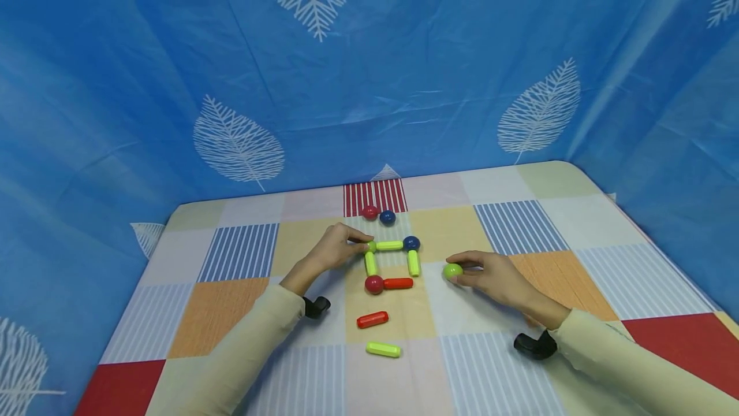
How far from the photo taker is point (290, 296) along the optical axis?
0.372 metres

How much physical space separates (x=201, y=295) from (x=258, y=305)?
0.215 m

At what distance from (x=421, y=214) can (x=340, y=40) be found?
0.418 metres

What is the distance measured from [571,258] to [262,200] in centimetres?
66.4

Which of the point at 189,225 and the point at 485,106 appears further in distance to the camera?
the point at 189,225

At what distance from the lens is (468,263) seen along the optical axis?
0.480 meters

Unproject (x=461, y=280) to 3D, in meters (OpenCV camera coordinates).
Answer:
(0.157, 0.132, 0.449)

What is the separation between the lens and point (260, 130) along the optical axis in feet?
1.673

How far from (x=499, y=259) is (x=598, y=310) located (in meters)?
0.198

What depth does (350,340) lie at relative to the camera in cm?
43.5

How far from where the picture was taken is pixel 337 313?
46.4 cm

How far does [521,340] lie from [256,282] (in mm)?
452

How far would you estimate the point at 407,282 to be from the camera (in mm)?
481

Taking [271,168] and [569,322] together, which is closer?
[569,322]

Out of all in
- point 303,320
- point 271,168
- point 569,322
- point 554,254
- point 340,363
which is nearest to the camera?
point 569,322

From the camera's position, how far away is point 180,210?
0.638 m

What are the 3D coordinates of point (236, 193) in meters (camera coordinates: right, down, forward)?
(-0.310, -0.039, 0.646)

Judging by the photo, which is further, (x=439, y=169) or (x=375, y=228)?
(x=439, y=169)

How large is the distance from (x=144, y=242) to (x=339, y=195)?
1.365 ft

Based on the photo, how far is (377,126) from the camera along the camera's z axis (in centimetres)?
54.9

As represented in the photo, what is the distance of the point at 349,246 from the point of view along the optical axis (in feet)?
1.511

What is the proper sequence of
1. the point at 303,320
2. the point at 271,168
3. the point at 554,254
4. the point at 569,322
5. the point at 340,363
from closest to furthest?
the point at 569,322
the point at 340,363
the point at 303,320
the point at 554,254
the point at 271,168

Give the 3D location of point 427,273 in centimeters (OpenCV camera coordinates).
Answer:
(11.3, 13.5, 50.9)
